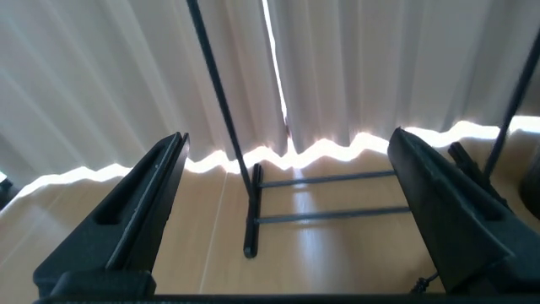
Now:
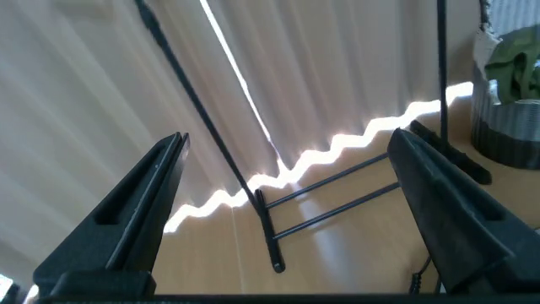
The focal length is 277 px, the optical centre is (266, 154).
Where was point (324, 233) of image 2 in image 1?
[312, 233]
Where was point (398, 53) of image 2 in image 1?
[468, 57]
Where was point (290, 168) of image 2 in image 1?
[299, 152]
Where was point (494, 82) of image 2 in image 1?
out of view
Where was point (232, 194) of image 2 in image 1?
[230, 159]
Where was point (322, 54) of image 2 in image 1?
[375, 33]
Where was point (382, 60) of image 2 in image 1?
[445, 60]
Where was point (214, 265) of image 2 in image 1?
[188, 227]
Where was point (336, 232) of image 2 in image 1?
[325, 237]
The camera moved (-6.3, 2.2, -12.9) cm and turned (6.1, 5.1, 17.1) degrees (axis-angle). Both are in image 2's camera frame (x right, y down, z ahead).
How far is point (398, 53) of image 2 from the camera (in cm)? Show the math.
Match in image 1: (468, 57)
Lens distortion: small
Without the rotation = (468, 57) rotated by (-6.1, -5.1, -17.1) degrees = (397, 47)
Parallax in y = 47 - 53 = -6 px, too small to triangulate
Estimated depth: about 110.3 cm
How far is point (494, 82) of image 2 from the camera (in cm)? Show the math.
Match in image 1: out of view, so can't triangulate
Estimated depth: about 69.7 cm
